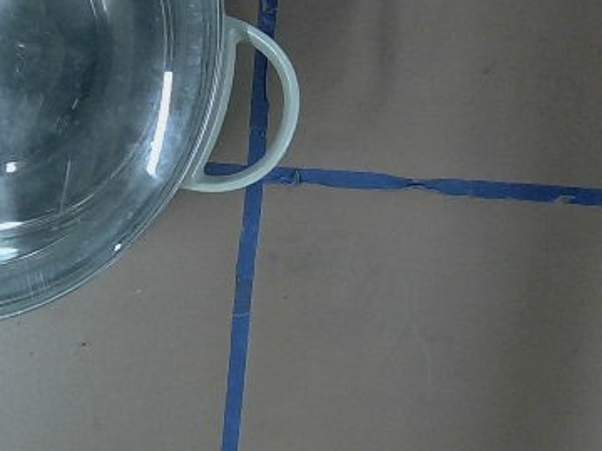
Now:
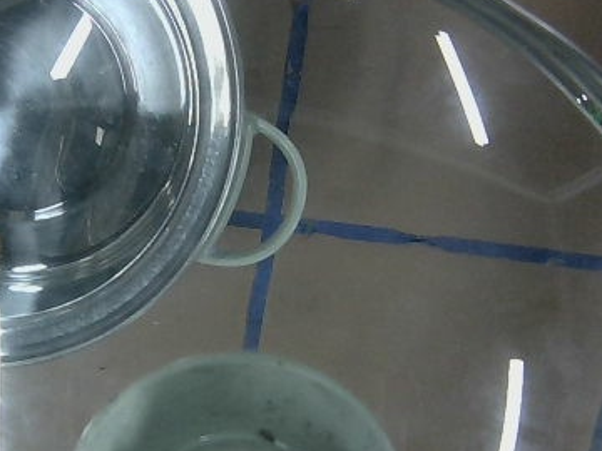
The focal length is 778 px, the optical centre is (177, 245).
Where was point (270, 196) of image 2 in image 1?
[251, 145]
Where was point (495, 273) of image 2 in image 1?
[501, 215]
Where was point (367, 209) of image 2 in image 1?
[357, 153]
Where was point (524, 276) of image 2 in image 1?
[532, 217]
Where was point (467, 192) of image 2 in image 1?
[464, 129]
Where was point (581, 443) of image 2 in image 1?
out of view
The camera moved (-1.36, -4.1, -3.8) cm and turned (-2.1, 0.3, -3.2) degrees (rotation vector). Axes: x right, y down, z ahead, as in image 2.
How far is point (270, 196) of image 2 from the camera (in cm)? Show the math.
Same point in image 1: (251, 145)
Lens distortion: small
Corrected for the turn = (251, 145) rotated by (2.1, -0.3, 3.2) degrees = (254, 120)
Parallax in y = 120 - 196 = -76 px
Pixels from centre = 120 - 245 = -125 px
Depth = (focal length * move down - pixels from centre * move ahead) / parallax = (778 * (-4.1) - (-125) * (-3.8)) / (-76) = (-3189.8 - 475) / (-76) = -3664.8 / (-76) = 48.2 cm
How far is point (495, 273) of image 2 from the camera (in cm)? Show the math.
Same point in image 1: (501, 215)
Lens distortion: small
Corrected for the turn = (501, 215) rotated by (2.1, -0.3, 3.2) degrees = (499, 205)
Parallax in y = 205 - 273 = -68 px
Pixels from centre = 205 - 245 = -40 px
Depth = (focal length * move down - pixels from centre * move ahead) / parallax = (778 * (-4.1) - (-40) * (-3.8)) / (-68) = (-3189.8 - 152) / (-68) = -3341.8 / (-68) = 49.1 cm
